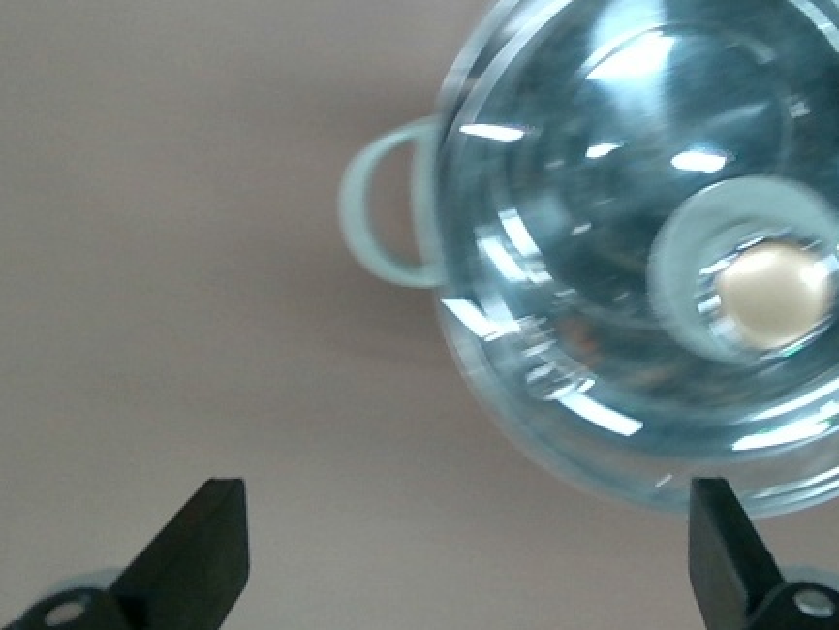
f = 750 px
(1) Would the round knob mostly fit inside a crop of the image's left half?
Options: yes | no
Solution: no
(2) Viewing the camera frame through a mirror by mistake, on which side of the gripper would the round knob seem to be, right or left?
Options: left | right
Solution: left
